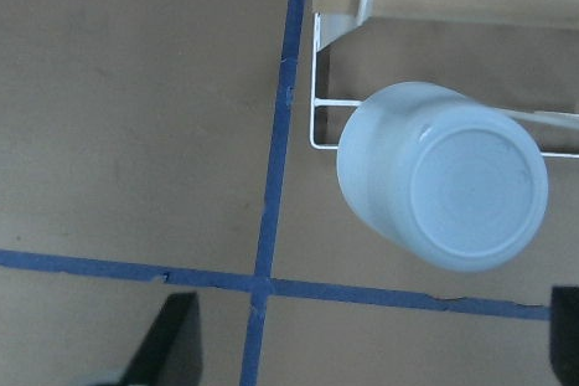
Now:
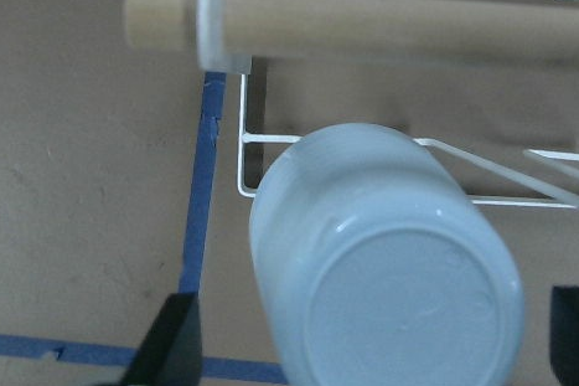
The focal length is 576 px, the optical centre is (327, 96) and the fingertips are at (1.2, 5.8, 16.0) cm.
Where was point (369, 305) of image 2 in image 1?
[451, 178]
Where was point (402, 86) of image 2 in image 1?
[437, 61]
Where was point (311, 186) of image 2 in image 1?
[402, 112]
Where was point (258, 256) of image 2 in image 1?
[359, 166]
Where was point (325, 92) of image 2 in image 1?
[377, 67]
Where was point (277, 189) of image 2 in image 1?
[369, 121]
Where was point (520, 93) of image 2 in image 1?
[531, 66]
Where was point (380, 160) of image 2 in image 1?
[447, 95]
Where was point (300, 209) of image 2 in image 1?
[398, 124]
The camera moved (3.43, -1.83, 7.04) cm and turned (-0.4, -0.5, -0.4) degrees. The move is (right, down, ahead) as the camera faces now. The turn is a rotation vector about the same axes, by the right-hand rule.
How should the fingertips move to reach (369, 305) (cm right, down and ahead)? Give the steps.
Same point in image 1: (451, 178)
Lens distortion: small
Corrected for the turn = (451, 178) rotated by (0.4, 0.5, 0.4) degrees = (456, 175)
Parallax in y = 175 − 305 = -130 px
Pixels from centre = 175 − 96 = 79 px
Depth = (focal length × move down − pixels from centre × move ahead) / parallax = (576 × (-1.83) − 79 × 7.04) / (-130) = (-1054.08 − 556.16) / (-130) = -1610.24 / (-130) = 12.4 cm
Right of the camera = (x − centre x) × depth / focal length = (369 − 327) × 12.4 / 576 = 0.9 cm
Down from the camera = (y − centre y) × depth / focal length = (305 − 96) × 12.4 / 576 = 4.5 cm
From the fingertips = (right, down, depth) − fingertips = (0.9, 4.5, 12.4) − (1.2, 5.8, 16.0) = (-0.3, -1.3, -3.6) cm
Between the fingers? maybe
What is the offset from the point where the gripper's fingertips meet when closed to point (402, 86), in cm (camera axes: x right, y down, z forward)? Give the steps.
Same point in image 1: (437, 61)
Lens distortion: small
Corrected for the turn = (437, 61) rotated by (0.4, 0.5, 0.4) degrees = (443, 58)
Parallax in x = 443 − 402 = 41 px
Pixels from centre = 443 − 327 = 116 px
Depth = (focal length × move right − pixels from centre × move ahead) / parallax = (576 × 3.43 − 116 × 7.04) / 41 = (1975.68 − 816.64) / 41 = 1159.04 / 41 = 28.3 cm
Right of the camera = (x − centre x) × depth / focal length = (402 − 327) × 28.3 / 576 = 3.7 cm
Down from the camera = (y − centre y) × depth / focal length = (86 − 96) × 28.3 / 576 = -0.5 cm
From the fingertips = (right, down, depth) − fingertips = (3.7, -0.5, 28.3) − (1.2, 5.8, 16.0) = (2.5, -6.3, 12.3) cm
Between the fingers? no
